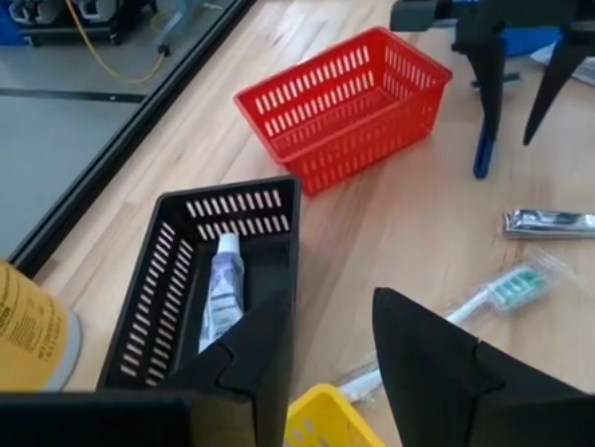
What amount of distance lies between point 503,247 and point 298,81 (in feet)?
0.750

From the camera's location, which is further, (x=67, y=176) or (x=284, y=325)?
(x=67, y=176)

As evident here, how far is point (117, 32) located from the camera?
105.68 inches

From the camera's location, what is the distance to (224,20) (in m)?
0.592

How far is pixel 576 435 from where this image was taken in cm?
3.9

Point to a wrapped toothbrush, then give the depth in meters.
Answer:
[493, 291], 0.262 meters

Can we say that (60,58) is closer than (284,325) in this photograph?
No

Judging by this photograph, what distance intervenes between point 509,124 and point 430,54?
134mm

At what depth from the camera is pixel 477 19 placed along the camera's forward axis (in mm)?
291

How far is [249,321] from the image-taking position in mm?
85

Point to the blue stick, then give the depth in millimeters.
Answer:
(483, 149), 333 millimeters

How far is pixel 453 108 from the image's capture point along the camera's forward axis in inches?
15.39

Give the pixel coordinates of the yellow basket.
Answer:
(324, 432)

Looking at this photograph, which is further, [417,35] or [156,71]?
[156,71]

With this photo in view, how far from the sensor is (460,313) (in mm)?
264

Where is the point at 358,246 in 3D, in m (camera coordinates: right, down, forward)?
(0.045, 0.017, 0.323)

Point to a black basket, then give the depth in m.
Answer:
(199,279), 0.337 m

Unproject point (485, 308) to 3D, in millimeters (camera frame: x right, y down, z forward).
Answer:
(118, 53, 270)

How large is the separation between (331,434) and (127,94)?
94.84 inches

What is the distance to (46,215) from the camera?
16.20 inches

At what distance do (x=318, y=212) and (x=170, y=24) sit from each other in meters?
2.714
